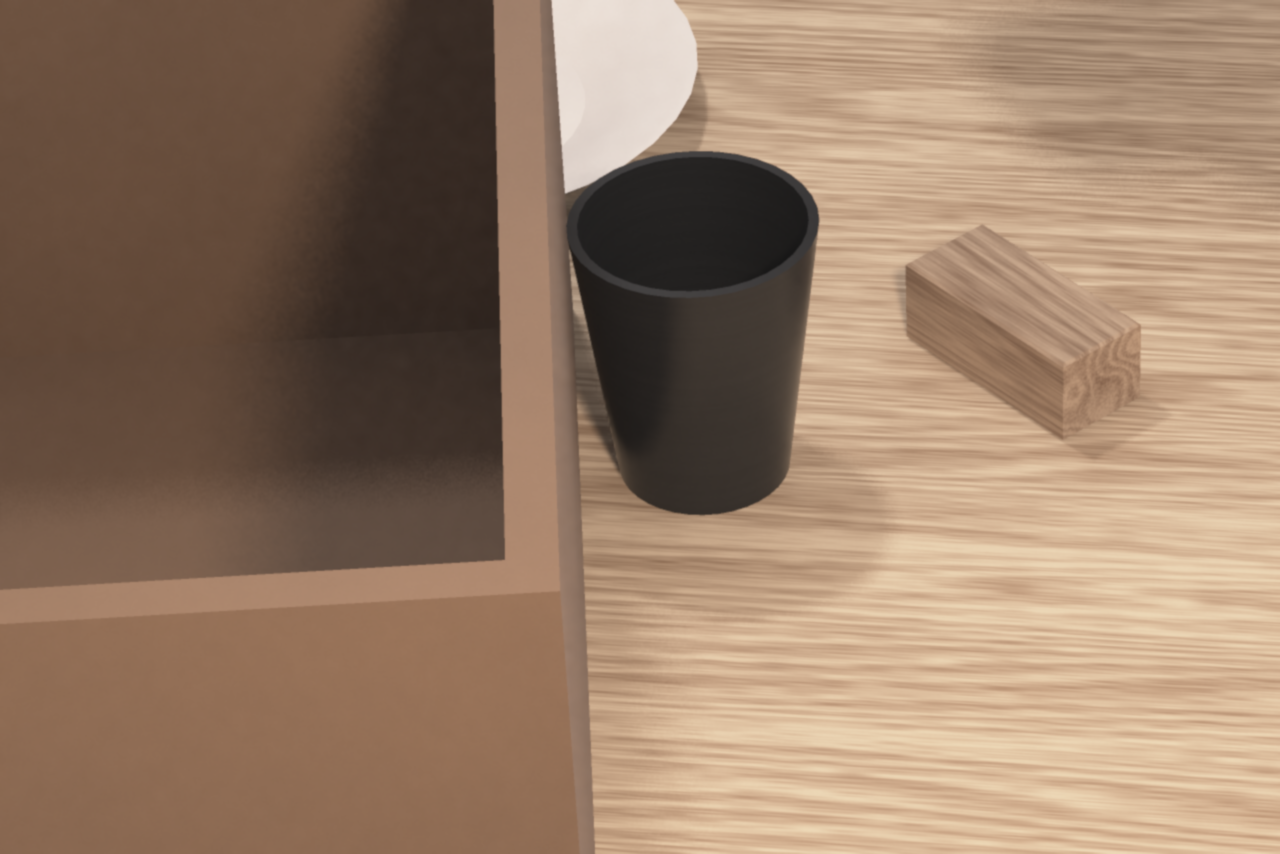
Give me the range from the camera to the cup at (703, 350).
1.36 meters.
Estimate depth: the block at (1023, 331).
The depth is 1.42 meters.
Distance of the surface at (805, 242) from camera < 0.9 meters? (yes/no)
no
